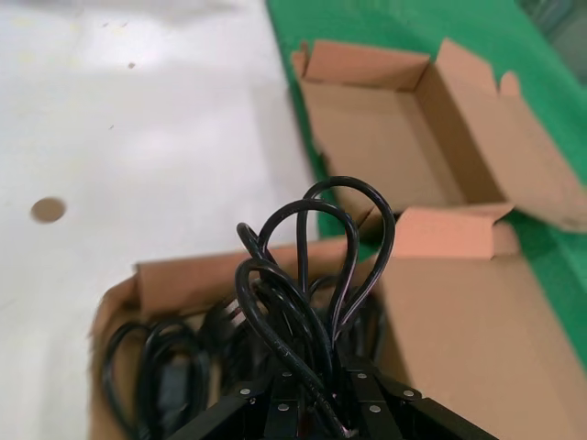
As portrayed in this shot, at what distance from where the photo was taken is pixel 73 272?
30.0 cm

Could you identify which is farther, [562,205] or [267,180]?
[562,205]

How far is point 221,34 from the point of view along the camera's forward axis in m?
0.495

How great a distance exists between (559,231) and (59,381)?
53.7 cm

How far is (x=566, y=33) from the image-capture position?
108.42 inches

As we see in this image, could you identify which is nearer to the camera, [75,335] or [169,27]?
[75,335]

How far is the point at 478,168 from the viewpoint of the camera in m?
0.430

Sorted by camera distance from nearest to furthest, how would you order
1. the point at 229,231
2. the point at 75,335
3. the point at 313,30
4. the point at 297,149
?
the point at 75,335
the point at 229,231
the point at 297,149
the point at 313,30

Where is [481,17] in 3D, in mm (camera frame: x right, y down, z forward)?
(374, -412, 716)

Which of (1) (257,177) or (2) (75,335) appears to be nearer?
(2) (75,335)

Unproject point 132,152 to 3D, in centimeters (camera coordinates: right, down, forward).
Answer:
(-16.8, -7.2, 37.0)

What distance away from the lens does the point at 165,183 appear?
1.186 feet

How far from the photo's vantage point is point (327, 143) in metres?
0.432

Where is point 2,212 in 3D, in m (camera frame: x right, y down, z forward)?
(-0.255, -0.009, 0.308)

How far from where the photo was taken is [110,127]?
0.378 metres

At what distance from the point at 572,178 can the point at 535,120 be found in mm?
116

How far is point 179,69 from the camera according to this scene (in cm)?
44.3

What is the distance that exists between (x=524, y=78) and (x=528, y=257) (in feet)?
1.297

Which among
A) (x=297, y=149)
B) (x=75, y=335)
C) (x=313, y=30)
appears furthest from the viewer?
(x=313, y=30)

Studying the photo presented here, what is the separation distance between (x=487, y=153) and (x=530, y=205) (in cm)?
7.9

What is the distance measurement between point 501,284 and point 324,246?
0.221 meters

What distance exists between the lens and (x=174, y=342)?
273 mm

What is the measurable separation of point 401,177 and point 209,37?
12.57 inches
